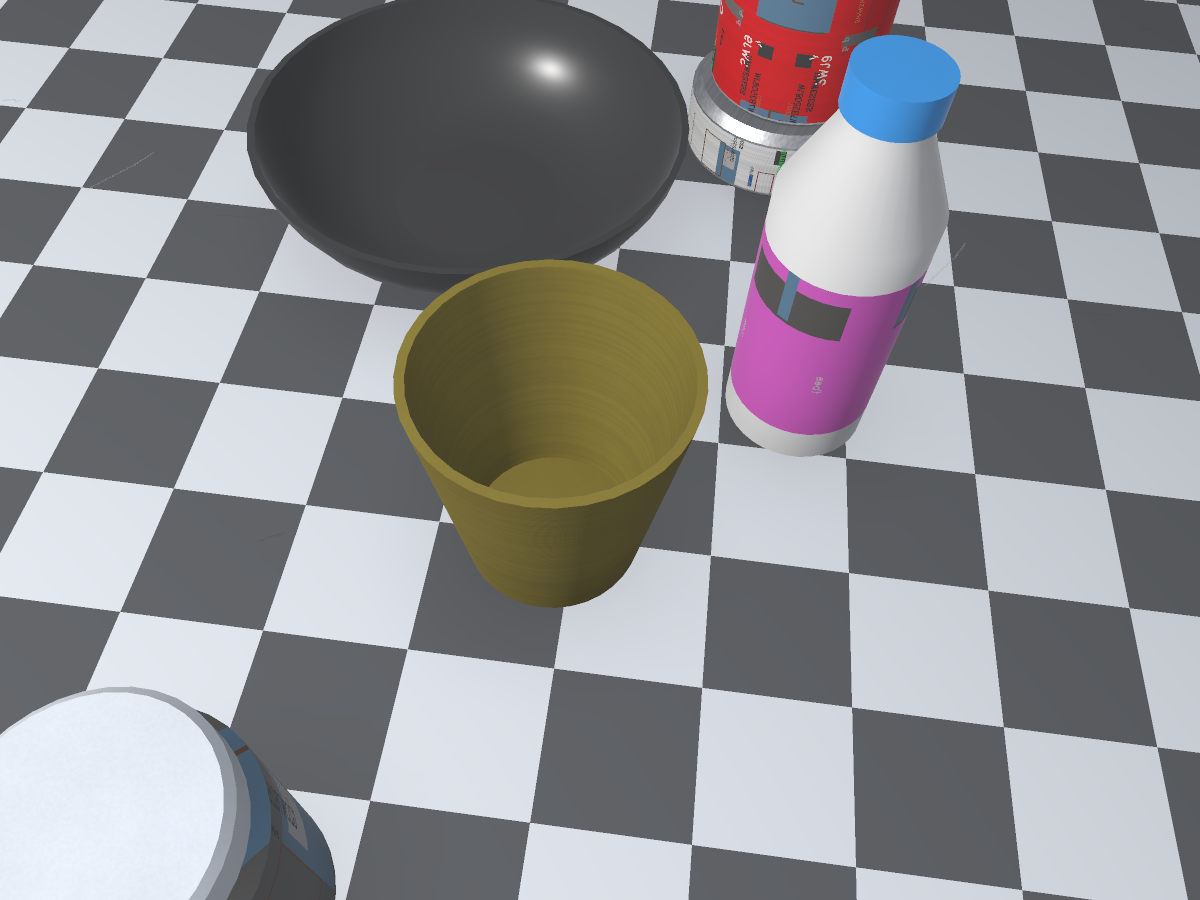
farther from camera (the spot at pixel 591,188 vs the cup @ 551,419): the spot at pixel 591,188
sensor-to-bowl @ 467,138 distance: 18.2 inches
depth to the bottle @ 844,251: 11.2 inches
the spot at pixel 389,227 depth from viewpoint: 16.8 inches
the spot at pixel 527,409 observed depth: 13.4 inches
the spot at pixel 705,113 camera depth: 17.2 inches
